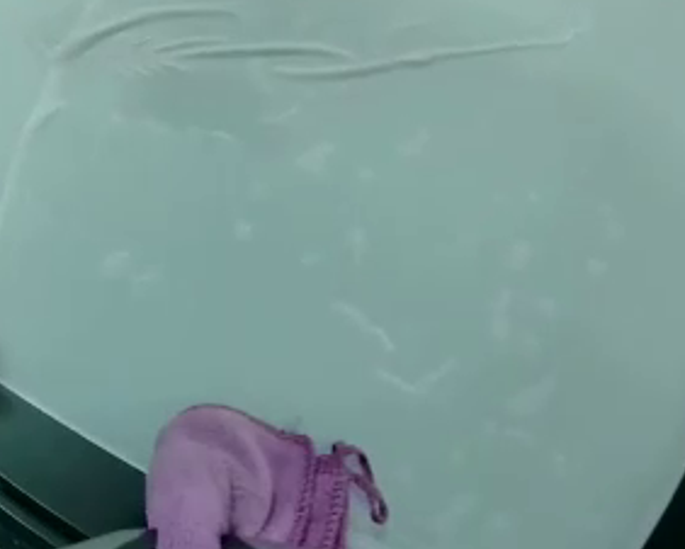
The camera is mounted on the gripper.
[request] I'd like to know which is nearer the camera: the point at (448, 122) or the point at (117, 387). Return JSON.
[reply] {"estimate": "point at (117, 387)"}
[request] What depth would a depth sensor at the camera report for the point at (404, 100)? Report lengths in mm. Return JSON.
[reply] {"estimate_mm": 156}
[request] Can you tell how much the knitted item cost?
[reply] No, the photo can't show its price.
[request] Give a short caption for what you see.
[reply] Pinkish-purple knit item on pale surface
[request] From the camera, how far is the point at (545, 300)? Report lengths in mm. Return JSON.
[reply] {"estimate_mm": 152}
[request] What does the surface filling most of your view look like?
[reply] It is a smooth, pale greenish surface with wrinkle-like ridges near the top and faint whitish marks.
